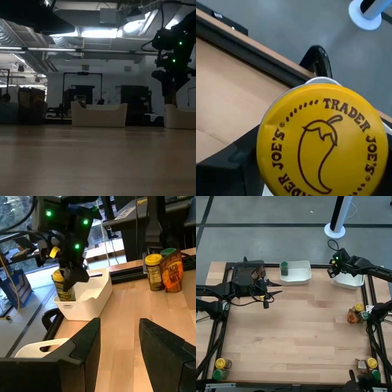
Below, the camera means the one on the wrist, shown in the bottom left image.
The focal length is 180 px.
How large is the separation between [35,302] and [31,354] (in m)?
2.485

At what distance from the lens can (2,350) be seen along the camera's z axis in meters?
1.982

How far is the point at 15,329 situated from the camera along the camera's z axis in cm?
227.0

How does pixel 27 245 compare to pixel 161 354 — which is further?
pixel 27 245

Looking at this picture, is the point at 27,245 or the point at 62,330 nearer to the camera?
the point at 62,330

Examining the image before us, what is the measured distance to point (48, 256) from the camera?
402 mm

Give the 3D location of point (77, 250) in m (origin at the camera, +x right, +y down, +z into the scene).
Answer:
(-0.049, -0.102, 0.416)

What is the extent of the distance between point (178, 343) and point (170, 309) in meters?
0.431

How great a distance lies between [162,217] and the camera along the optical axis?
20.85 inches

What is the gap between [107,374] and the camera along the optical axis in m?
0.369

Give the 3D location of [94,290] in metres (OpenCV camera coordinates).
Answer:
(-0.011, -0.011, 0.670)

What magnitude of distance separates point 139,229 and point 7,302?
2.826 metres

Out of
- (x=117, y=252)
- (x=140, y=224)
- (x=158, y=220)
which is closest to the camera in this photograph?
(x=158, y=220)

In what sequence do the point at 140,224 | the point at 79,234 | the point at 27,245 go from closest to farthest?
the point at 79,234, the point at 140,224, the point at 27,245

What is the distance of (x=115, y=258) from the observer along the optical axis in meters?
3.014

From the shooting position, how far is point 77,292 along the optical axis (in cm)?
66.3

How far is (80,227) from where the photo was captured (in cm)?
39.0

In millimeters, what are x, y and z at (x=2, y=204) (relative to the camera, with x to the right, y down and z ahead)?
(-1731, -1642, 3211)

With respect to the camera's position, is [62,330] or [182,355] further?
[62,330]

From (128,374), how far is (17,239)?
2340 mm

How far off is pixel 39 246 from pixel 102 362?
0.300 m

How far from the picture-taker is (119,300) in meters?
0.576
